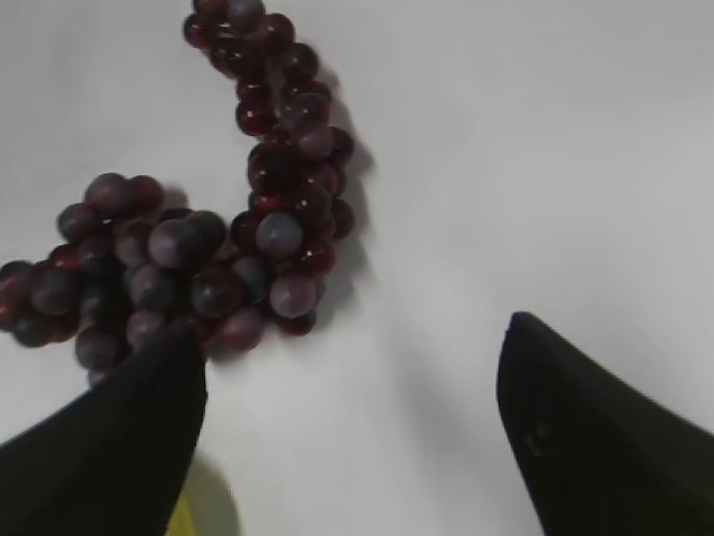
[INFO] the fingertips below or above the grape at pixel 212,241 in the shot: below
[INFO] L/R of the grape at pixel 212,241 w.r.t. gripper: left
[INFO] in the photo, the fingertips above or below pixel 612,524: above
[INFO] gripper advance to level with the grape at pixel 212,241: 97 millimeters
